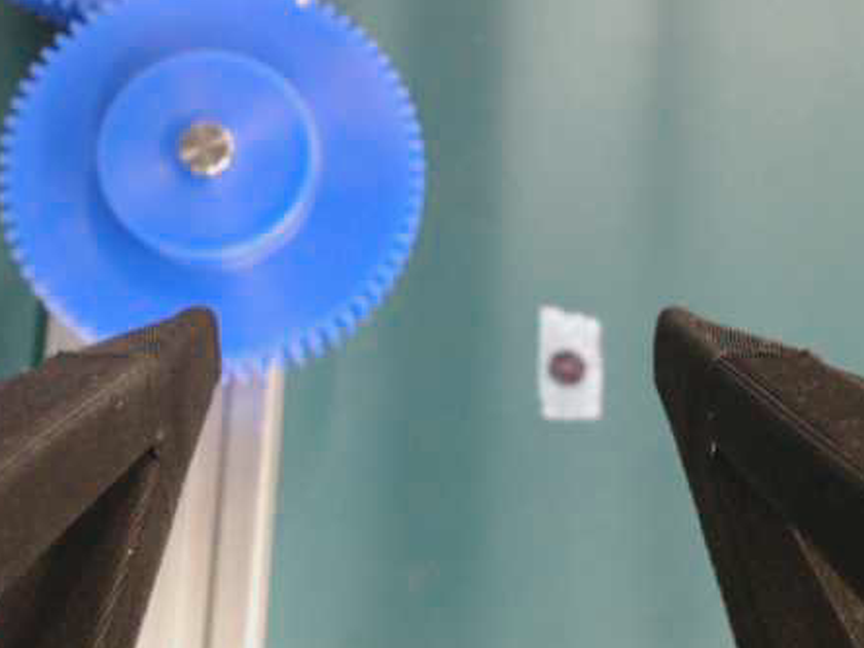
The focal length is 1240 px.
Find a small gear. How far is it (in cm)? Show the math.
Location: (211, 144)
Endpoints: (10, 117), (418, 223)
Apparent span = √((418 − 10)² + (223 − 117)²) = 422 px
Actual span ≈ 10.4 cm
Depth = focal length × actual span ÷ apparent span = 1240 × 10.4 ÷ 422 = 30.6 cm
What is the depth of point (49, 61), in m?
0.309
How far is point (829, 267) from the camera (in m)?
0.386
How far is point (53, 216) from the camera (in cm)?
29.6
